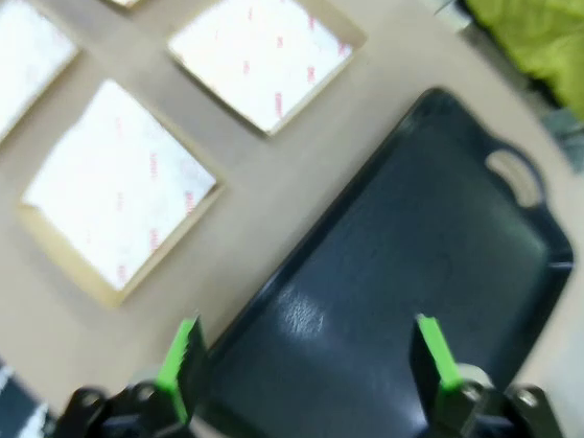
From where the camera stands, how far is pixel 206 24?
0.330 meters

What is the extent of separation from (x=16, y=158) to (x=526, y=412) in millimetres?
399

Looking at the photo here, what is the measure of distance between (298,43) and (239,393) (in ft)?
1.089

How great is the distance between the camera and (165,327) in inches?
12.02

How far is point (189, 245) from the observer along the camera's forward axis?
12.37 inches

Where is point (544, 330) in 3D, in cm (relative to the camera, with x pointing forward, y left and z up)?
(35.2, -28.8, -12.7)

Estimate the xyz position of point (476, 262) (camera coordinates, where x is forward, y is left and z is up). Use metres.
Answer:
(0.361, -0.192, -0.045)

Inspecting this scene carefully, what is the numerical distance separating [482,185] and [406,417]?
0.255 meters

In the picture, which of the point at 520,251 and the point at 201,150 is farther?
the point at 520,251

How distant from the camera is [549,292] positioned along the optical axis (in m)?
0.373

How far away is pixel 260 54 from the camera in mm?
337

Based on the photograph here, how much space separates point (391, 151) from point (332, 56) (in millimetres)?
110

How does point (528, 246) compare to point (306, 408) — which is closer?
point (306, 408)

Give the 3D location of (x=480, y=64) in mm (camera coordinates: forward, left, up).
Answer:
(390, -224, 187)

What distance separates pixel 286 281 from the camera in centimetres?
32.2

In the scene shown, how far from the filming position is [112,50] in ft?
1.020

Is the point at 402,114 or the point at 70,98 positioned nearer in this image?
the point at 70,98

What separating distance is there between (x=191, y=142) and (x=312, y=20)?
17.6 cm

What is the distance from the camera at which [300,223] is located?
1.092 ft

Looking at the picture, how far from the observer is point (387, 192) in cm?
34.5

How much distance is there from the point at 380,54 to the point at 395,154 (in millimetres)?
110
